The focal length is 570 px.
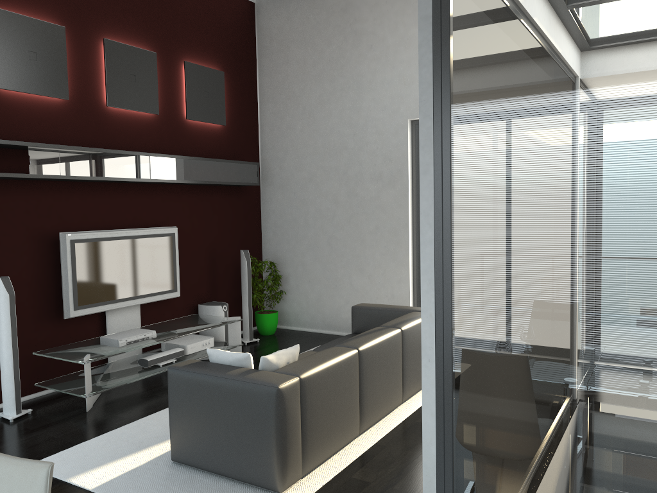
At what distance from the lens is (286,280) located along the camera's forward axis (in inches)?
310

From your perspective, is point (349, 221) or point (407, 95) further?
point (349, 221)

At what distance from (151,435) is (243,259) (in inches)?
122

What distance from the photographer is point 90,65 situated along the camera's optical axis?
5663 millimetres

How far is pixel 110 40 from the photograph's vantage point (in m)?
5.78

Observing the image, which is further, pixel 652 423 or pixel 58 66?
pixel 58 66

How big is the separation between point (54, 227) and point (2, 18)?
1851 millimetres

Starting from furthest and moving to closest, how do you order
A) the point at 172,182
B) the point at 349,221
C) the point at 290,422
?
the point at 349,221 → the point at 172,182 → the point at 290,422

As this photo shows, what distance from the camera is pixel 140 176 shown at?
19.2 feet

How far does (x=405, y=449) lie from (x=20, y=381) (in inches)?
138

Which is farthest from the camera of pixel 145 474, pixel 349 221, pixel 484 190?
pixel 349 221

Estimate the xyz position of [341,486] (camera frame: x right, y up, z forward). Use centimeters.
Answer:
(8, -144, 343)

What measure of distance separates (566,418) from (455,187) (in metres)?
0.80

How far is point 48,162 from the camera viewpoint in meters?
4.98

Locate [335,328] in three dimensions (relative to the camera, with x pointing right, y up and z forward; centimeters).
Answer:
(10, -108, 752)

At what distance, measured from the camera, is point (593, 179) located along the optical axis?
1662mm

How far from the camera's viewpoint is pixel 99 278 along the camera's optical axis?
556cm

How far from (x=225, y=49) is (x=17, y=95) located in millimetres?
2969

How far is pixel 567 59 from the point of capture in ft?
5.50

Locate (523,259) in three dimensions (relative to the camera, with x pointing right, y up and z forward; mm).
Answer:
(610, -41, 1782)

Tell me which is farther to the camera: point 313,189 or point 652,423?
point 313,189

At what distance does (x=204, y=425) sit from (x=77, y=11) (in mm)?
4275

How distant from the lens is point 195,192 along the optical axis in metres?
6.92
